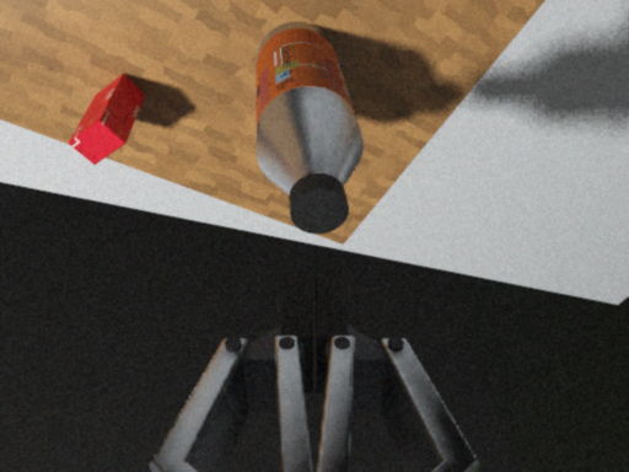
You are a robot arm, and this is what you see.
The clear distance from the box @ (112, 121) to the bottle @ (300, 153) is 3.7 in.
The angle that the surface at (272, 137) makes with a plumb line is 27°.
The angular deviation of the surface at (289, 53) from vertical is 0°.
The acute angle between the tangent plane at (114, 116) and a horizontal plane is 90°.
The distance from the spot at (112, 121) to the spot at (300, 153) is 6.2 in.
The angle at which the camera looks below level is 46°.
